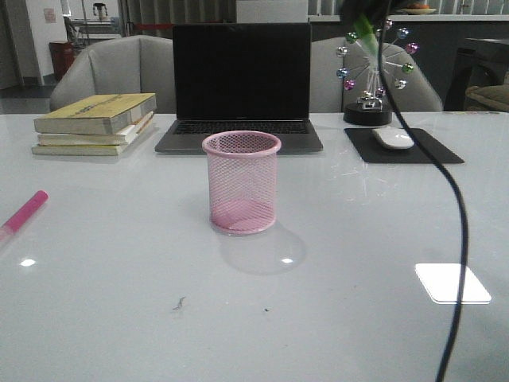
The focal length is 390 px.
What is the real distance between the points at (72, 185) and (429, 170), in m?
0.550
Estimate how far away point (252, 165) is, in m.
0.418
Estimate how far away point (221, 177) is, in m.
0.427
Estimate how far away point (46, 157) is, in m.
0.696
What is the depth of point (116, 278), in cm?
37.8
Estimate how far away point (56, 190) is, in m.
0.564
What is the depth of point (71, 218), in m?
0.488
